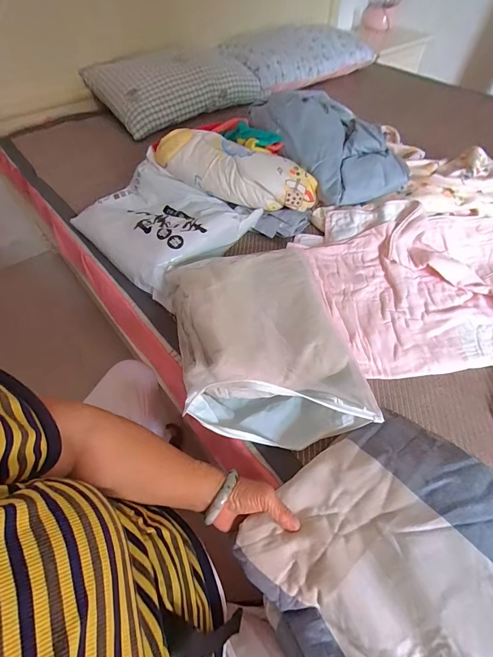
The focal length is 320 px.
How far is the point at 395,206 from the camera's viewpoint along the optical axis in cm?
72.0

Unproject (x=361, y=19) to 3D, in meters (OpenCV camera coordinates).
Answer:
(0.539, -1.455, 1.508)

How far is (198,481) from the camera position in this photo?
39.2cm

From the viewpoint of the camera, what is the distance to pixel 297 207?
77.0 centimetres

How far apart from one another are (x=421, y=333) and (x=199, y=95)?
41.26 inches

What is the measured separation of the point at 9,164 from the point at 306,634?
1.34 m

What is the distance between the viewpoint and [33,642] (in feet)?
0.52

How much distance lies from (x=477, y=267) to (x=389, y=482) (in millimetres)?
560

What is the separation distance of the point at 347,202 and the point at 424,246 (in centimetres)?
20.3

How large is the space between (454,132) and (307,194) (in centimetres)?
137.6

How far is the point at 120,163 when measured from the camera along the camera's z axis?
3.440 ft

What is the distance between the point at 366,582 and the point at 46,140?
133.3 centimetres

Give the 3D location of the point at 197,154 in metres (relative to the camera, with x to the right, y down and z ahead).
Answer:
(-0.114, -0.403, 0.741)

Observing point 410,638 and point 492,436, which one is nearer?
point 410,638

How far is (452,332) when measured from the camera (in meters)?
0.61

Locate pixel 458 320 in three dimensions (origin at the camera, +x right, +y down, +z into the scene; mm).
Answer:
(413, -16, 626)

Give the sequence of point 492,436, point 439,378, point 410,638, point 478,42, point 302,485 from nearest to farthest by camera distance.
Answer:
point 410,638 → point 302,485 → point 492,436 → point 439,378 → point 478,42

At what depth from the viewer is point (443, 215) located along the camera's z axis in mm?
729

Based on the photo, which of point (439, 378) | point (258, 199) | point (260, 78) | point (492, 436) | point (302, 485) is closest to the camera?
point (302, 485)

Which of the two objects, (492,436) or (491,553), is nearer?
(491,553)

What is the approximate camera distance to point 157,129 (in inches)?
44.12

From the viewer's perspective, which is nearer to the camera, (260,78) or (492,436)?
(492,436)

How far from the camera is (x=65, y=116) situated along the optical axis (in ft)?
3.63
